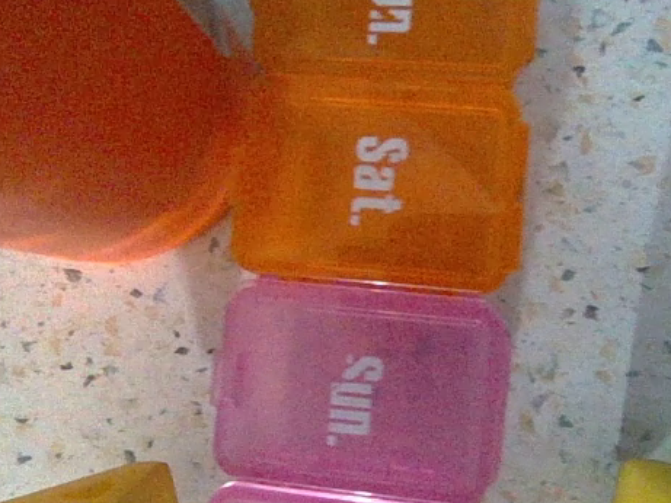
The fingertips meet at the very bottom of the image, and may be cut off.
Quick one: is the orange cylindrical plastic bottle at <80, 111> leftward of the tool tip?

Yes

